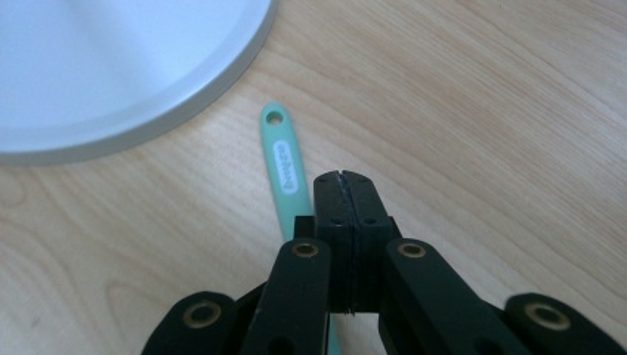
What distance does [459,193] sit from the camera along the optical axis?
0.462 feet

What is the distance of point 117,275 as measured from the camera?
12.3 centimetres

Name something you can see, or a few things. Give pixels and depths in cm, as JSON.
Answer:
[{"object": "mint-green handle", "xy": [286, 167], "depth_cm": 13.6}]

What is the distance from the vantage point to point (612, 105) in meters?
0.160

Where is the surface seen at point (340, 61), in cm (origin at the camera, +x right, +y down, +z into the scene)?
(1.4, -5.9, 16.1)

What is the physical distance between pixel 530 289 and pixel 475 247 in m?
0.026

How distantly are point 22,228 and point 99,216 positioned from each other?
0.029 metres

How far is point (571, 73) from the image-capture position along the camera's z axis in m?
0.165

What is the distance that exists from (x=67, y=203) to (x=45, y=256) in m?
0.022

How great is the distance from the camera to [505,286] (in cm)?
12.8

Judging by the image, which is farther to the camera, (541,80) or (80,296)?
(541,80)

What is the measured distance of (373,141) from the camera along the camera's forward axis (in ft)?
0.483

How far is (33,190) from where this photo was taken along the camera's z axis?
0.133 m

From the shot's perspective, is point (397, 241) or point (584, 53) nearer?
point (397, 241)

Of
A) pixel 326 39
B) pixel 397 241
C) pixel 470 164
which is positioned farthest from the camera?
pixel 326 39

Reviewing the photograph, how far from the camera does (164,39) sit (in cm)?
15.2

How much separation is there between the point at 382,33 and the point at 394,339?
150 millimetres

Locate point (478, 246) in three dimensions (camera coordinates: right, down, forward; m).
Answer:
(0.069, 0.028, 0.133)
